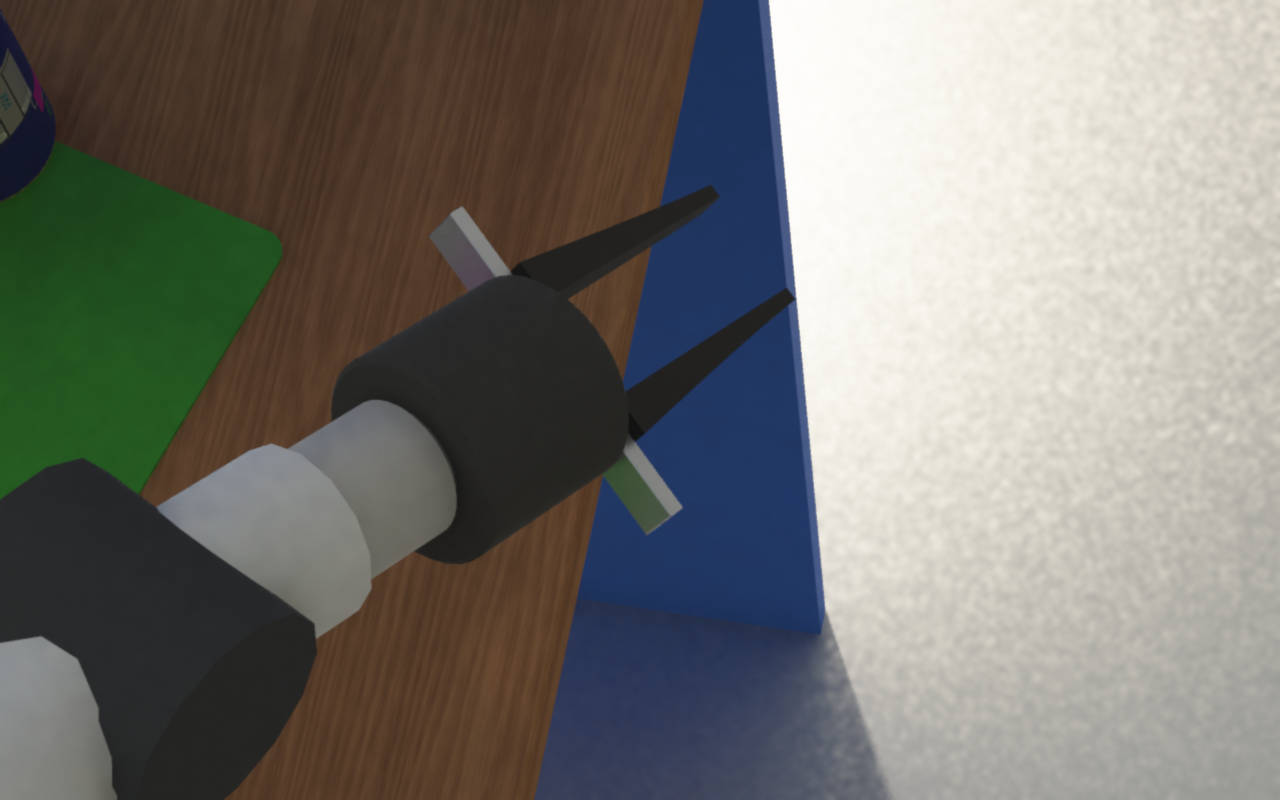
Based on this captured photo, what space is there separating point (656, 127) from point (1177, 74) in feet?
3.779

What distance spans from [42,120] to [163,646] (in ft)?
1.582

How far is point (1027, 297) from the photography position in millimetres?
2232

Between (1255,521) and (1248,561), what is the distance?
0.103 feet

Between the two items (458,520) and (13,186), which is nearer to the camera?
(458,520)

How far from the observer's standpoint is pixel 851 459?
7.182 feet

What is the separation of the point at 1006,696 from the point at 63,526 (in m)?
1.361

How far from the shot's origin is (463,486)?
0.895 m

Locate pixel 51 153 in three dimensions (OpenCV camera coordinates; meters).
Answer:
(-0.244, -0.102, 1.244)

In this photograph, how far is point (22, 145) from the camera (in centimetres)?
121.9

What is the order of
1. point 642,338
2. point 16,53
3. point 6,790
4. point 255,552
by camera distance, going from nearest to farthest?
point 6,790
point 255,552
point 16,53
point 642,338

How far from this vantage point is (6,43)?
1.181m

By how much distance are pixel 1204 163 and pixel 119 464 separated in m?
1.268

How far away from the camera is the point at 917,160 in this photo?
2.289 meters

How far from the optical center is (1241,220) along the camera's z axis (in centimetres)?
224.3

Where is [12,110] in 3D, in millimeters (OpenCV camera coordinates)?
(-251, -116, 1200)

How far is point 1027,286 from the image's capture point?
7.335 ft

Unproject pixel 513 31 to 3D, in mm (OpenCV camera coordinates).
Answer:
(-53, -155, 1257)

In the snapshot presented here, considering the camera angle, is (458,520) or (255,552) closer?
(255,552)

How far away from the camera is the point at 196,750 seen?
816 millimetres

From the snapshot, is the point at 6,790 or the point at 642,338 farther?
the point at 642,338

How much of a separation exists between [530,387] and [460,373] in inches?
0.89

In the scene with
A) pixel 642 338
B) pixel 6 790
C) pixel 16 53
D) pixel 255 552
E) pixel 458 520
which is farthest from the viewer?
pixel 642 338
